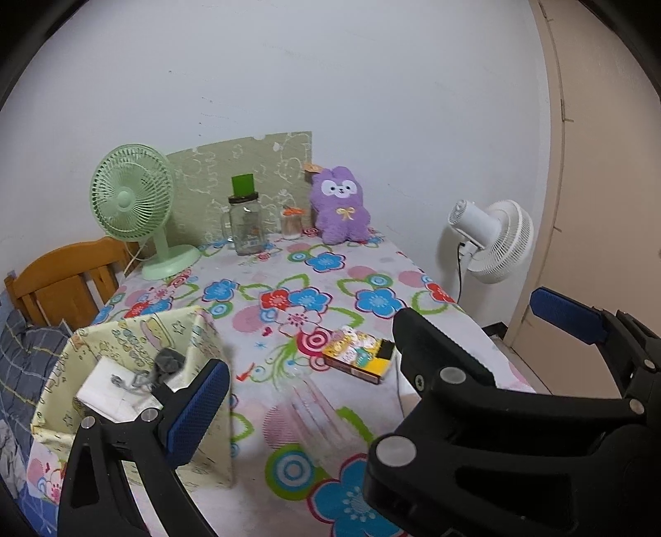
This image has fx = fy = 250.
How far back from the lens is pixel (135, 270)?
(A) 56.3 centimeters (B) 20.5 centimeters (C) 34.0 centimeters
(A) 56.3 centimeters
Can you tell me whether pixel (318, 492) or pixel (518, 265) is closer to the camera?
(A) pixel (518, 265) (B) pixel (318, 492)
(B) pixel (318, 492)
i need the depth for pixel (359, 400)
(A) 44.3 centimeters (B) 24.8 centimeters
(B) 24.8 centimeters
How far does the camera sit from pixel (160, 307)?
(A) 40.6 centimeters (B) 59.4 centimeters (C) 27.8 centimeters (D) 19.0 centimeters
(A) 40.6 centimeters
Is it the case that pixel (399, 392) lies farther from the camera than pixel (503, 274)?
(A) Yes (B) No
(B) No
